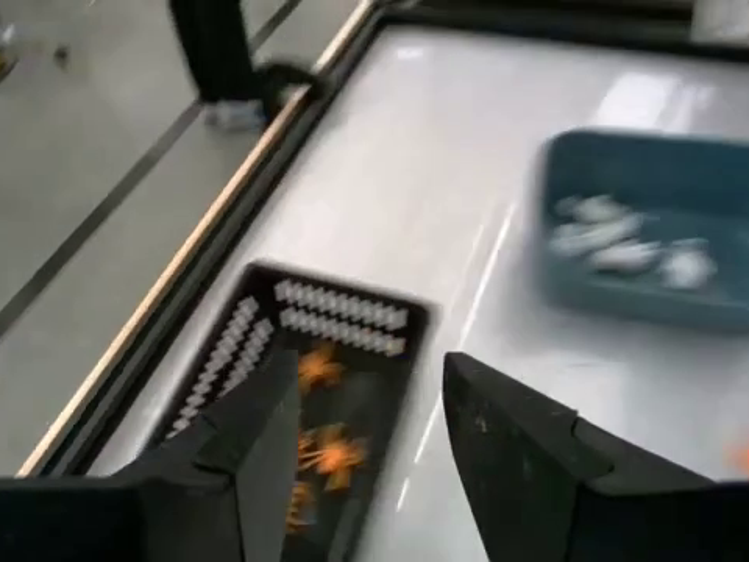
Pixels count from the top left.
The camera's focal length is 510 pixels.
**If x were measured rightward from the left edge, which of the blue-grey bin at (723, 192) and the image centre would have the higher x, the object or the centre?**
The object.

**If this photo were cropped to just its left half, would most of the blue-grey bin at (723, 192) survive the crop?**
No.

